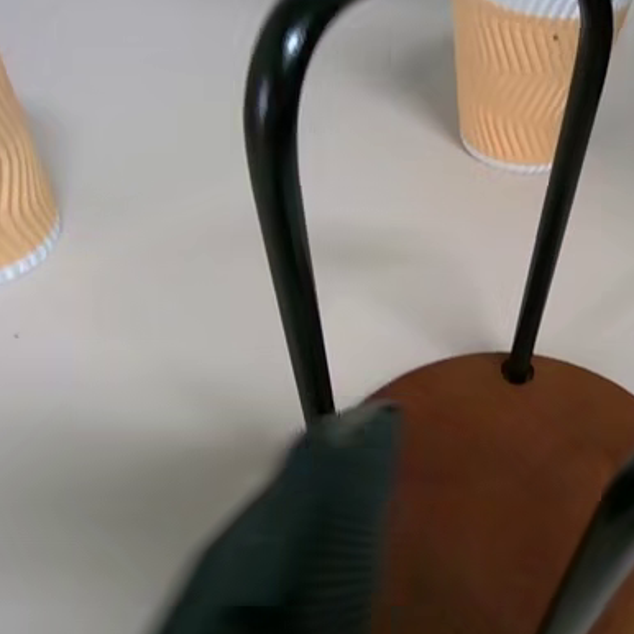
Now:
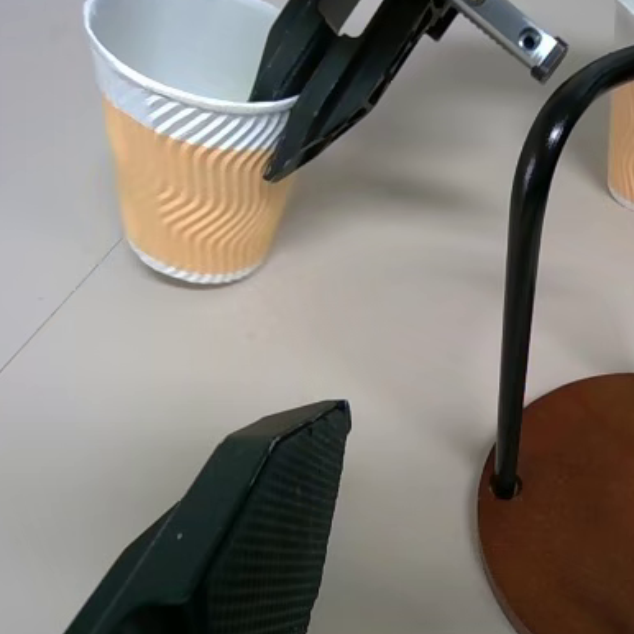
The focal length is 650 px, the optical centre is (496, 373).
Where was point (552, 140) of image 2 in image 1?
[290, 55]
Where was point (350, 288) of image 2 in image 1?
[147, 268]
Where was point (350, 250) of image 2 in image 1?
[148, 221]
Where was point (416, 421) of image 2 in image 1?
[229, 429]
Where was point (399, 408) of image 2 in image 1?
[209, 414]
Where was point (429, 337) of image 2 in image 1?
[246, 324]
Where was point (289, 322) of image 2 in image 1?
[67, 315]
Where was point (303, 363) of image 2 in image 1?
[84, 367]
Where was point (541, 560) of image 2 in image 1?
[381, 590]
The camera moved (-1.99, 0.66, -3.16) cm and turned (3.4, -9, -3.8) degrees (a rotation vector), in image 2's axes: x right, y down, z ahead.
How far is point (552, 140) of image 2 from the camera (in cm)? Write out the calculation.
Same point in image 1: (290, 55)
Lens distortion: small
Corrected for the turn = (290, 55) rotated by (-3.4, 9, 3.8) degrees = (420, 102)
Shift in x = 420 - 552 = -132 px
Pixels from centre = 420 - 496 = -76 px
Depth = (focal length × move right - pixels from centre × move ahead) / shift = (650 × (-1.99) - (-76) × (-3.16)) / (-132) = (-1293.5 - 240.16) / (-132) = -1533.66 / (-132) = 11.6 cm
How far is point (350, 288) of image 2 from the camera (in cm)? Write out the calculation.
Same point in image 1: (147, 268)
Lens distortion: small
Corrected for the turn = (147, 268) rotated by (-3.4, 9, 3.8) degrees = (277, 295)
Shift in x = 277 - 350 = -73 px
Pixels from centre = 277 - 496 = -219 px
Depth = (focal length × move right - pixels from centre × move ahead) / shift = (650 × (-1.99) - (-219) × (-3.16)) / (-73) = (-1293.5 - 692.04) / (-73) = -1985.54 / (-73) = 27.2 cm
